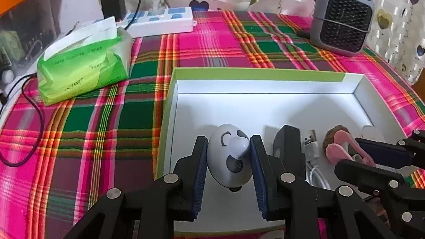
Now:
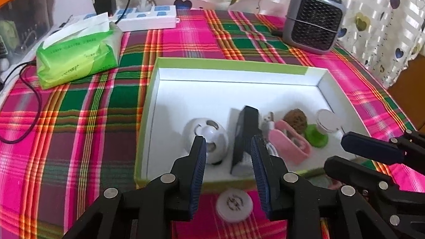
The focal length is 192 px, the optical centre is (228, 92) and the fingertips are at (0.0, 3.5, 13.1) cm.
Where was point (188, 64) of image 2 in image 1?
[210, 74]
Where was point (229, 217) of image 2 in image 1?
out of view
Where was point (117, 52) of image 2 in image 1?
[128, 61]
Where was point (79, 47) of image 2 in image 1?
[84, 57]
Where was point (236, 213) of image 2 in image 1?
out of view
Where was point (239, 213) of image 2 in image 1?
out of view
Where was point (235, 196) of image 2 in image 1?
[278, 238]
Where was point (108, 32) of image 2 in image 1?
[116, 39]
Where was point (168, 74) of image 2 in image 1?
[187, 87]
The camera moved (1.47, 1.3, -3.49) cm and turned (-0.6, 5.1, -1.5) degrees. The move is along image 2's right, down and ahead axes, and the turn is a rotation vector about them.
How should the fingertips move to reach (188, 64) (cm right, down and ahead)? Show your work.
In image 1: (210, 74)
Lens distortion: small
Without the rotation = (210, 74) rotated by (0.6, -5.1, 1.5) degrees = (193, 71)
Shift in y = 71 - 64 = 7 px, too small to triangulate
Depth: about 22.4 cm
Right of the camera = (x - centre x) * depth / focal length = (188 - 228) * 22.4 / 192 = -4.7 cm
Down from the camera = (y - centre y) * depth / focal length = (64 - 92) * 22.4 / 192 = -3.3 cm
Offset = (right, down, depth) - fingertips = (-4.7, -3.3, 22.4) - (0.0, 3.5, 13.1) = (-4.7, -6.8, 9.3) cm
If I closed now, would that point be between the fingertips? no
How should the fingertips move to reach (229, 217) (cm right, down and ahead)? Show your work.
In image 1: out of view, so can't triangulate
Depth: about 11.8 cm
Right of the camera: about 0.1 cm
Down from the camera: about 9.1 cm
Offset = (right, down, depth) - fingertips = (0.1, 9.1, 11.8) - (0.0, 3.5, 13.1) = (0.1, 5.6, -1.3) cm
If I closed now, would that point be between the fingertips? no
